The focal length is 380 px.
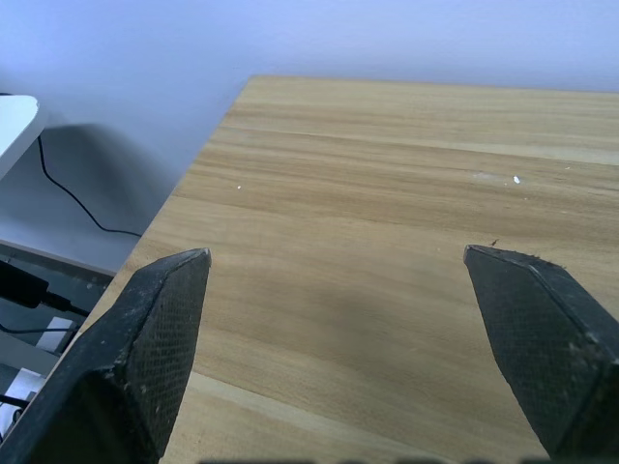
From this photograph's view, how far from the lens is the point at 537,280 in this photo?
0.073 meters

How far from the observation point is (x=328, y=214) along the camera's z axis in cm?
20.4

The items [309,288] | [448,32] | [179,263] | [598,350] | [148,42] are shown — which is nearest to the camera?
[598,350]

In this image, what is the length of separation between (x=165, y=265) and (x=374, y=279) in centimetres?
10.9

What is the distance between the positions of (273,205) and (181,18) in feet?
0.603

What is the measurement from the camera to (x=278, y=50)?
0.282 meters

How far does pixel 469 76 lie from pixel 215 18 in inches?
7.35

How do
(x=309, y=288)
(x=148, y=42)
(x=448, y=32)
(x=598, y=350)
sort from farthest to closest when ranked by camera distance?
(x=148, y=42) > (x=448, y=32) > (x=309, y=288) > (x=598, y=350)

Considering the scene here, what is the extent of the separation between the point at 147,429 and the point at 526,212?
180 millimetres

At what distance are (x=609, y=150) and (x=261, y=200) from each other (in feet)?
0.613

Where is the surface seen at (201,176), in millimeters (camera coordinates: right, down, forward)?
(-66, -33, 248)

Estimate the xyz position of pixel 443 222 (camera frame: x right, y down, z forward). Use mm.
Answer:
(68, -2, 184)

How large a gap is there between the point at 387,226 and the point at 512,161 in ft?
0.257

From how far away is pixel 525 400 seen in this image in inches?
2.88

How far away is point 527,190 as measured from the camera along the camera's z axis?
18.6cm

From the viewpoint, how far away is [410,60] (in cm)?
25.1

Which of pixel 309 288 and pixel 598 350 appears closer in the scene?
pixel 598 350

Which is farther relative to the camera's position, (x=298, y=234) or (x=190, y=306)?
(x=298, y=234)

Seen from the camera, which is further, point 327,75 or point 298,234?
point 327,75

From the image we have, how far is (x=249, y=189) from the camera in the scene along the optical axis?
0.230 metres

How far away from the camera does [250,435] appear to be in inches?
5.62

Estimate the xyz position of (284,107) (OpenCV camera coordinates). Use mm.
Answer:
(-14, -87, 277)

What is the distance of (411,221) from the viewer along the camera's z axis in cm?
18.8
